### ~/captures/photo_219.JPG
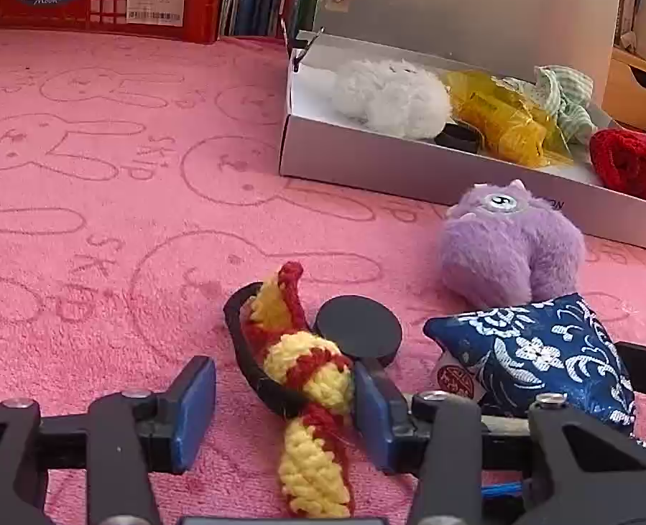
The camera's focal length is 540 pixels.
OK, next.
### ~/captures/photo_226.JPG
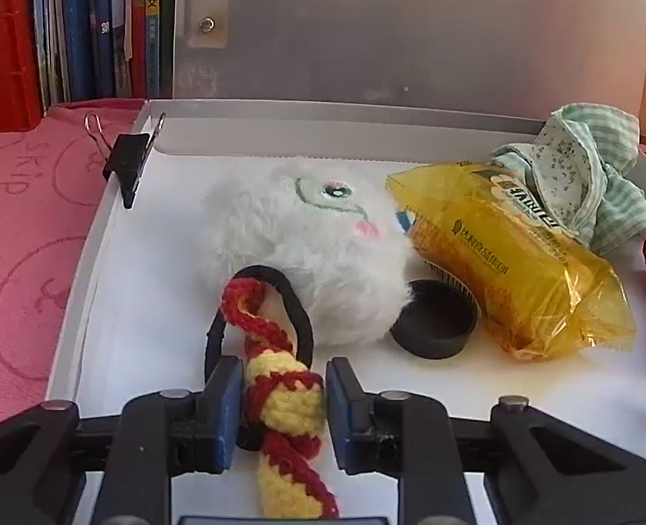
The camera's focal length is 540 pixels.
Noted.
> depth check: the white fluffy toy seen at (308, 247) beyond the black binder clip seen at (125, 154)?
no
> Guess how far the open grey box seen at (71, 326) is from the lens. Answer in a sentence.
It's about 14.8 cm away.
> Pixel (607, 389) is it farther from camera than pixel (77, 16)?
no
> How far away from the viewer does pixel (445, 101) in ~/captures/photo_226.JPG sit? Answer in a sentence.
The depth is 32.5 cm.
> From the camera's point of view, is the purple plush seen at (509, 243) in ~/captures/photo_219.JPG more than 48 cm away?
no
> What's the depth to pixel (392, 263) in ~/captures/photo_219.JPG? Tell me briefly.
Maybe 24.6 cm.
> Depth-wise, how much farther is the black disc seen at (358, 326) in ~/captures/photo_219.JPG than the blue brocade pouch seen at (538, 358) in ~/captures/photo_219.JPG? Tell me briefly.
3.4 cm, approximately.
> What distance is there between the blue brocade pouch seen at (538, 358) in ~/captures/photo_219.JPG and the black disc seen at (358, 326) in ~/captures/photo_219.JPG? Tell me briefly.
Somewhere around 6.7 cm.
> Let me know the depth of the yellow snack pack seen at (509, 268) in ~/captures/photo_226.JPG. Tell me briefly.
About 18.7 cm.
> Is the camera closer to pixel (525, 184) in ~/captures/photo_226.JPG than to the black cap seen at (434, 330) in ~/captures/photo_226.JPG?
no
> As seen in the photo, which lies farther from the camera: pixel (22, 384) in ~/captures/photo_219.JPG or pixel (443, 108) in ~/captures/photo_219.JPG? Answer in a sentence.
Pixel (443, 108) in ~/captures/photo_219.JPG is further away.
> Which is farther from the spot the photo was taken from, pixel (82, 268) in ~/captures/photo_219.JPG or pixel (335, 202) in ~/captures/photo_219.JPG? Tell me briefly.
Pixel (335, 202) in ~/captures/photo_219.JPG, by depth.
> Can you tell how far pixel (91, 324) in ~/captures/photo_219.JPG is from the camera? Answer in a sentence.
Its depth is about 18.0 cm.
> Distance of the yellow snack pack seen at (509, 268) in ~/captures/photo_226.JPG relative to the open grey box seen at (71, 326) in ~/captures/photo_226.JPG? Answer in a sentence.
I get 14.9 cm.
